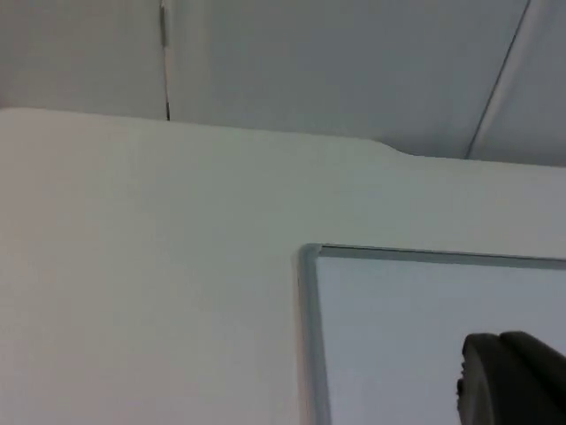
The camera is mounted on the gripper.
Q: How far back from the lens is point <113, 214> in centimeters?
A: 55.1 cm
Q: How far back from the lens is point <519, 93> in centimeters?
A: 68.6 cm
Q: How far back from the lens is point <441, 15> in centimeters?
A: 61.3 cm
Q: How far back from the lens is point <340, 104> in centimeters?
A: 69.2 cm
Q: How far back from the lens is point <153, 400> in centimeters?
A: 39.9 cm
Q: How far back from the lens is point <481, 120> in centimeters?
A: 71.4 cm
